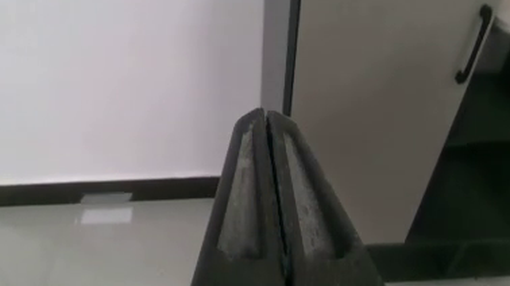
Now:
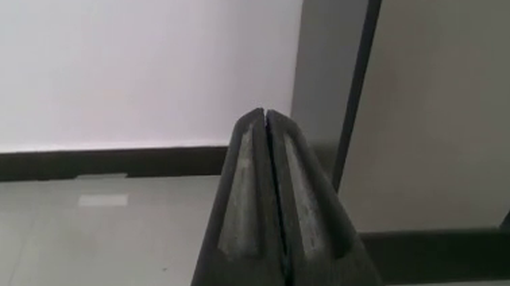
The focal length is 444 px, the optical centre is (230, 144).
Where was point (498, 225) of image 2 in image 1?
[403, 241]
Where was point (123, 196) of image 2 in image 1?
[129, 216]
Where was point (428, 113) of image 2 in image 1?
[334, 172]
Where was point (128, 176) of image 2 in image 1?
[133, 199]
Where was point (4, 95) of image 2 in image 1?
[38, 142]
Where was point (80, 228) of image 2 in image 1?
[96, 242]
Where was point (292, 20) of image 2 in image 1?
[255, 88]
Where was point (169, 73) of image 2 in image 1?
[163, 125]
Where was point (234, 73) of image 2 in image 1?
[213, 124]
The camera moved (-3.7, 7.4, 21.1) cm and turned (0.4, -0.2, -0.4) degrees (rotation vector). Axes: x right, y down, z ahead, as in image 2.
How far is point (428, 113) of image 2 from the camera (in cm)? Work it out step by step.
Same point in image 1: (334, 172)
Lens distortion: small
Corrected for the turn = (334, 172) rotated by (-0.4, 0.2, 0.4) degrees = (335, 176)
Shift in x = 335 - 428 = -93 px
Pixels from centre = 335 - 230 = 105 px
Depth = (focal length · move right - pixels from centre · move ahead) / shift = (444 · (-3.7) - 105 · 21.1) / (-93) = (-1642.8 - 2215.5) / (-93) = -3858.3 / (-93) = 41.5 cm
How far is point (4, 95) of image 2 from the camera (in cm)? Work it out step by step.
Same point in image 1: (38, 142)
Lens distortion: small
Corrected for the turn = (38, 142) rotated by (-0.4, 0.2, 0.4) degrees = (40, 144)
Shift in y = 144 - 95 = 49 px
Pixels from centre = 144 - 144 = 0 px
Depth = (focal length · move down - pixels from centre · move ahead) / shift = (444 · 7.4 - 0 · 21.1) / 49 = (3285.6 - 0) / 49 = 3285.6 / 49 = 67.1 cm
